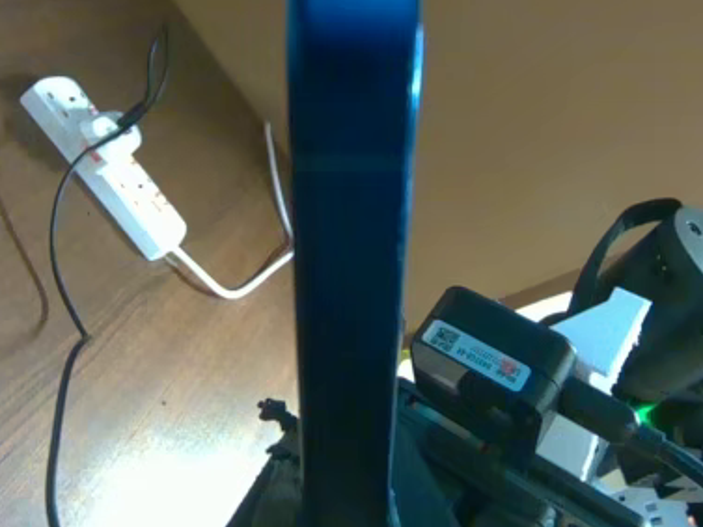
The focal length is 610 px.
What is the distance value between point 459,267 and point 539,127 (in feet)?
0.832

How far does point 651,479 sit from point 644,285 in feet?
0.357

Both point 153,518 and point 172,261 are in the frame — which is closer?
point 153,518

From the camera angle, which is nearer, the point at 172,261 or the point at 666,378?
the point at 666,378

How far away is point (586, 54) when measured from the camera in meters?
0.807

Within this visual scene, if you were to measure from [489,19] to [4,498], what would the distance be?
769mm

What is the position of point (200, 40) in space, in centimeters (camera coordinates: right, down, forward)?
(-23.6, -35.0, 93.4)

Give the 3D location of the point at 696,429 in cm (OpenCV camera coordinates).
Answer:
(15.8, 7.6, 27.7)

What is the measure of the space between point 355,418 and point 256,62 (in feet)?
3.160

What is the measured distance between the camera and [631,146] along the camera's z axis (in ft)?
2.762

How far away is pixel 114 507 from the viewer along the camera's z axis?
487mm

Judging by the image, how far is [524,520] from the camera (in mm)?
191

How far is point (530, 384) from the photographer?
161mm

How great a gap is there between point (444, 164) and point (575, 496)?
29.78 inches

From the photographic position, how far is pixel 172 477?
21.42 inches

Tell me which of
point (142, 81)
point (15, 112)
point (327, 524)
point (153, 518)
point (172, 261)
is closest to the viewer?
point (327, 524)

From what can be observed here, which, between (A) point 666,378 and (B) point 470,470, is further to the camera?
(A) point 666,378

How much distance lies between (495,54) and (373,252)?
2.819 ft

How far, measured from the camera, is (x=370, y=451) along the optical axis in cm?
6.6

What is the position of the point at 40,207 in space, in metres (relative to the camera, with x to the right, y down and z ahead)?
(-0.283, -0.051, 0.549)

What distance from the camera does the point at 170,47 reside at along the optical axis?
2.796ft

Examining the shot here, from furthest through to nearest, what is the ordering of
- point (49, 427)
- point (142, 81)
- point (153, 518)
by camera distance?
1. point (142, 81)
2. point (153, 518)
3. point (49, 427)

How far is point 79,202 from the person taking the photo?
589 millimetres
